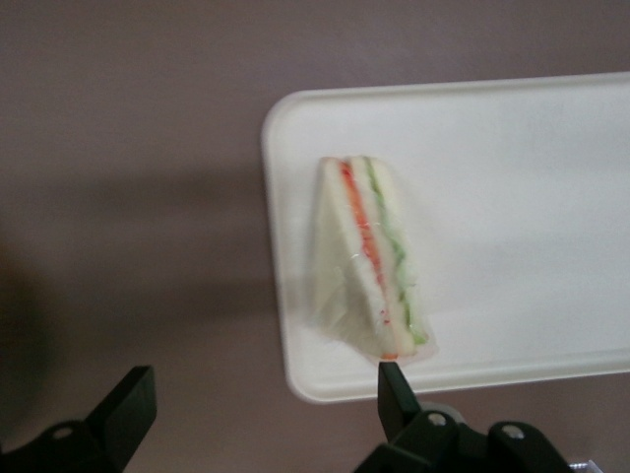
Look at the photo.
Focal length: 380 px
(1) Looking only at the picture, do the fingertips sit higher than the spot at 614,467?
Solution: Yes.
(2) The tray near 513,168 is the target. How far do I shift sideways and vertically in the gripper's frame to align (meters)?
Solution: Shift 0.17 meters to the right and 0.09 meters up.
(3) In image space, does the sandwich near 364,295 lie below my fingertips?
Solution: No.
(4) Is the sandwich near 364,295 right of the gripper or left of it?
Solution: Pretty sure it's right.
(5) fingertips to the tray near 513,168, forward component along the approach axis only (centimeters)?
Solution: 16 centimeters or so.
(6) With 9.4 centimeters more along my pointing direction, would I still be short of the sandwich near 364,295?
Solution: Yes
